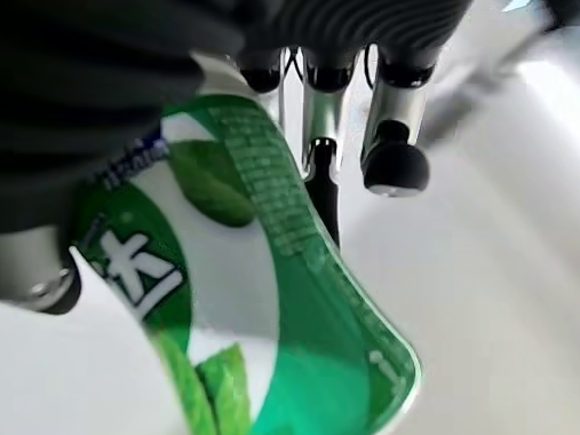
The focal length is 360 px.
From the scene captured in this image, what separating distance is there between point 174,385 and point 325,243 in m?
0.048

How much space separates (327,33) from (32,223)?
72mm

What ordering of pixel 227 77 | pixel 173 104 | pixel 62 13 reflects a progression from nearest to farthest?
pixel 62 13 < pixel 173 104 < pixel 227 77

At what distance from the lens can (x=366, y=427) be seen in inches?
3.24

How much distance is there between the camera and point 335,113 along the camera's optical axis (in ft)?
0.460

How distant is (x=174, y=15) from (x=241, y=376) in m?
0.069

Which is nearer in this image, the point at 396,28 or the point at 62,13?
the point at 62,13

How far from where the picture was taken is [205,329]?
0.074 meters

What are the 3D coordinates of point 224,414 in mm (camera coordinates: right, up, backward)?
(-15, -44, -79)

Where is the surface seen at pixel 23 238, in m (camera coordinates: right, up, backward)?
(-0.052, -0.004, -0.071)

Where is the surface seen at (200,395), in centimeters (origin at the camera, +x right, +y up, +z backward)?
(-2.0, -4.0, -8.0)

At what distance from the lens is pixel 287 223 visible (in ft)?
0.276

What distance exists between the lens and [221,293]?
74 millimetres

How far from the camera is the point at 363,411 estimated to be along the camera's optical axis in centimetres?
8.2

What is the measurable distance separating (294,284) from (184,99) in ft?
0.139

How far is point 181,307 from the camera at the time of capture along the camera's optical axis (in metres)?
0.074

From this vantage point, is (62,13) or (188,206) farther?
(188,206)

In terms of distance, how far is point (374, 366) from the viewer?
83 millimetres

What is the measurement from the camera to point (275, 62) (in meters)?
0.126

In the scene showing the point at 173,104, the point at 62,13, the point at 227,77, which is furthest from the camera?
the point at 227,77

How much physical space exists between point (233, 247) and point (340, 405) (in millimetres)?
44

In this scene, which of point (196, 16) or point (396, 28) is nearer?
point (196, 16)
